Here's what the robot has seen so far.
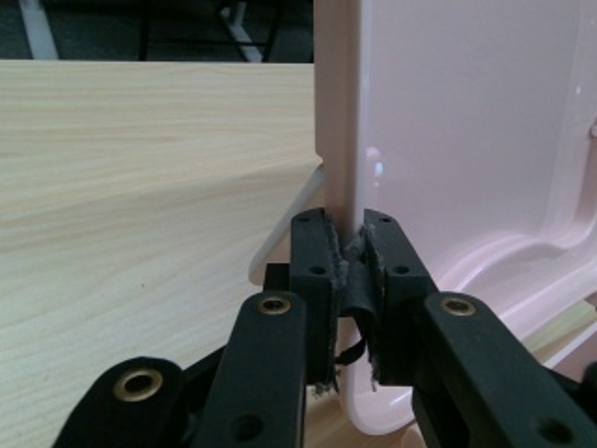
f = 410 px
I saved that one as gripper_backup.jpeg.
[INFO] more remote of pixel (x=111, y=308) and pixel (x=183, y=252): pixel (x=183, y=252)
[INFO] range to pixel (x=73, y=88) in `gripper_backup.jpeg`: 35.5 cm
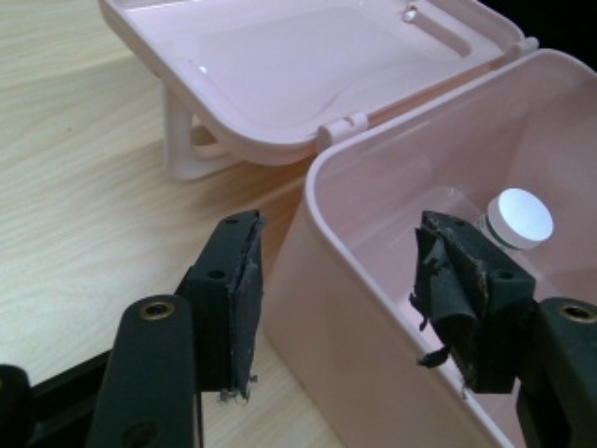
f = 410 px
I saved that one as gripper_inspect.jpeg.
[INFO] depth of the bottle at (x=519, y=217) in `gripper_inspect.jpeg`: 25.7 cm
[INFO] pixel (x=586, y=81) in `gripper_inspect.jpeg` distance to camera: 23.4 cm
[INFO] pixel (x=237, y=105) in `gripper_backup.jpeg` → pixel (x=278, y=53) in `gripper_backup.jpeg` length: 153.1 cm
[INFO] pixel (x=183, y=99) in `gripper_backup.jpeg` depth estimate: 39.5 cm
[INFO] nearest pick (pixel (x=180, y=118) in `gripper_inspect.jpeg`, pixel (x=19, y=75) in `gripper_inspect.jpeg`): pixel (x=180, y=118) in `gripper_inspect.jpeg`
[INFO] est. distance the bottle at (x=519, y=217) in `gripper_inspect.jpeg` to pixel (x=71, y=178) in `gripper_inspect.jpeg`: 28.6 cm
